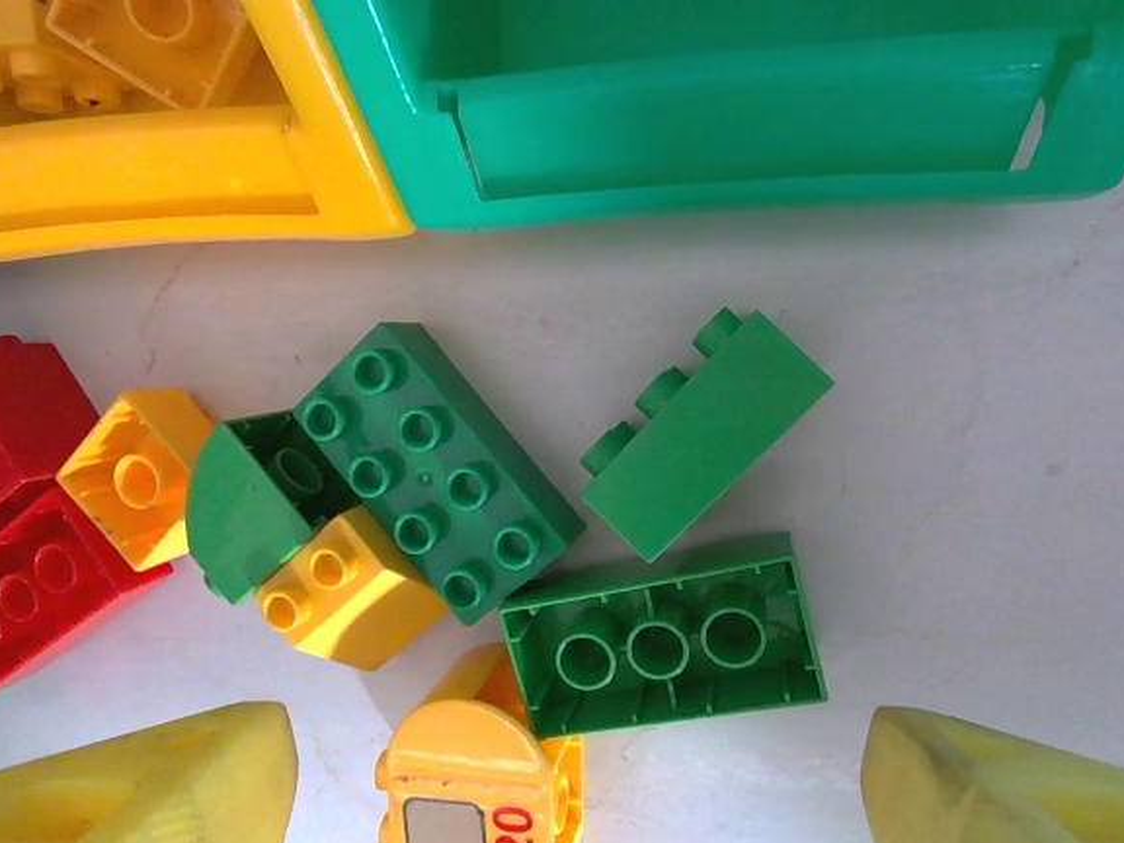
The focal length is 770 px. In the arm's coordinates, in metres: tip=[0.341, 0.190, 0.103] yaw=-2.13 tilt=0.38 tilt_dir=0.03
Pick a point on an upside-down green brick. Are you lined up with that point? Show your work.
Upside-down green brick: pixel (664, 646)
Spot straight below the gripper: (651, 581)
Error right in the image ≈ 0.002 m
Error up in the image ≈ -0.015 m
Image right, in the arm's axes = (cos(yaw), sin(yaw)) = (cos(-2.13), sin(-2.13)) = (-0.531, -0.848)
Image up, in the arm's axes = (-sin(yaw), cos(yaw)) = (0.848, -0.531)
Move = error right × image right + error up × image up = 0.002 × (-0.531, -0.848) + (-0.015) × (0.848, -0.531) = (-0.014, 0.006) m
Target = tip + move = (0.341, 0.190) + (-0.014, 0.006) = (0.327, 0.196) m
Distance to move = √((-0.014)² + 0.006²) = 0.015 m
Lined up (within 0.02 m)? 0.015 < 0.02, so yes
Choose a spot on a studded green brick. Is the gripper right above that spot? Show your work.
Studded green brick: pixel (440, 471)
Spot straight below the gripper: (651, 581)
Error right in the image ≈ -0.047 m
Error up in the image ≈ 0.022 m
Image right, in the arm's axes = (cos(yaw), sin(yaw)) = (cos(-2.13), sin(-2.13)) = (-0.531, -0.848)
Image up, in the arm's axes = (-sin(yaw), cos(yaw)) = (0.848, -0.531)
Move = error right × image right + error up × image up = -0.047 × (-0.531, -0.848) + 0.022 × (0.848, -0.531) = (0.044, 0.028) m
Target = tip + move = (0.341, 0.190) + (0.044, 0.028) = (0.385, 0.218) m
Distance to move = √(0.044² + 0.028²) = 0.052 m
Lined up (within 0.02 m)? 0.052 ≥ 0.02, so no
